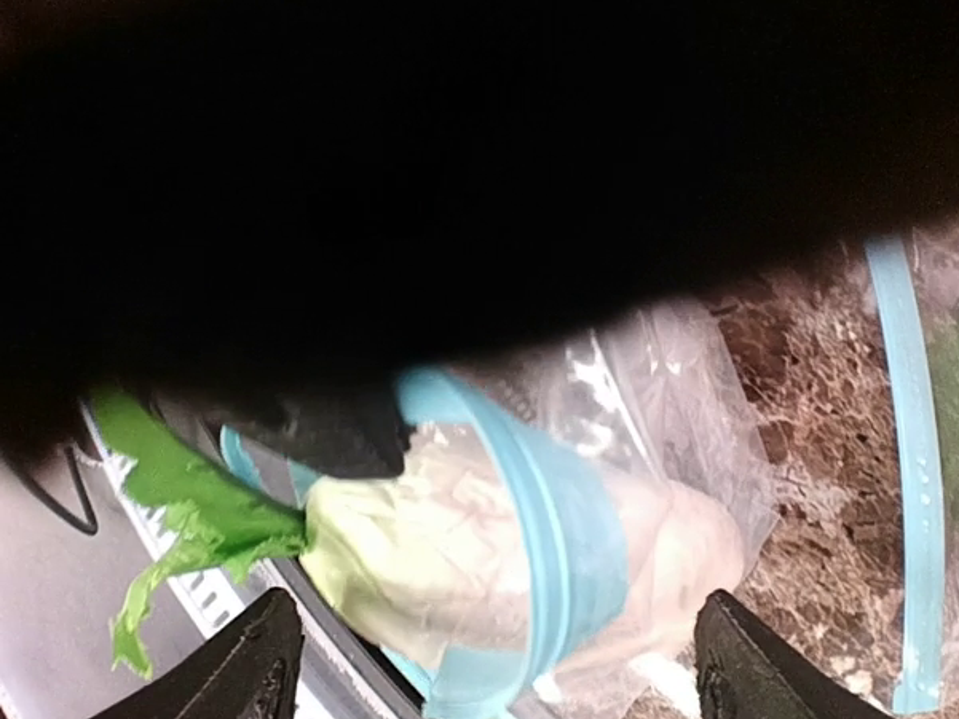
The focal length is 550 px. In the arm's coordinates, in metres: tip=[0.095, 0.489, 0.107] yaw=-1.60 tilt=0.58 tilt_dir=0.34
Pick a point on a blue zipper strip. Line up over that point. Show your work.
Blue zipper strip: pixel (923, 640)
Going straight down, the gripper lands at: (560, 512)
Gap right in the image ≈ 0.123 m
Gap up in the image ≈ -0.039 m
Image right, in the arm's axes = (cos(yaw), sin(yaw)) = (cos(-1.60), sin(-1.60)) = (-0.029, -1.000)
Image up, in the arm's axes = (-sin(yaw), cos(yaw)) = (1.000, -0.029)
Move = gap right × image right + gap up × image up = 0.123 × (-0.029, -1.000) + (-0.039) × (1.000, -0.029) = (-0.043, -0.122) m
New position = tip + move = (0.095, 0.489) + (-0.043, -0.122) = (0.052, 0.367) m
Length of the move = √((-0.043)² + (-0.122)²) = 0.129 m
Already lined up (within 0.02 m)? 0.129 ≥ 0.02, so no
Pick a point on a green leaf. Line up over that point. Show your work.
Green leaf: pixel (228, 528)
Going straight down, the gripper lands at: (560, 512)
Gap right in the image ≈ -0.047 m
Gap up in the image ≈ 0.018 m (measured parallel to the ground, though from here the point appears below the landing spot)
Image right, in the arm's axes = (cos(yaw), sin(yaw)) = (cos(-1.60), sin(-1.60)) = (-0.029, -1.000)
Image up, in the arm's axes = (-sin(yaw), cos(yaw)) = (1.000, -0.029)
Move = gap right × image right + gap up × image up = -0.047 × (-0.029, -1.000) + 0.018 × (1.000, -0.029) = (0.019, 0.046) m
New position = tip + move = (0.095, 0.489) + (0.019, 0.046) = (0.114, 0.535) m
Length of the move = √(0.019² + 0.046²) = 0.050 m
Already lined up (within 0.02 m)? 0.050 ≥ 0.02, so no
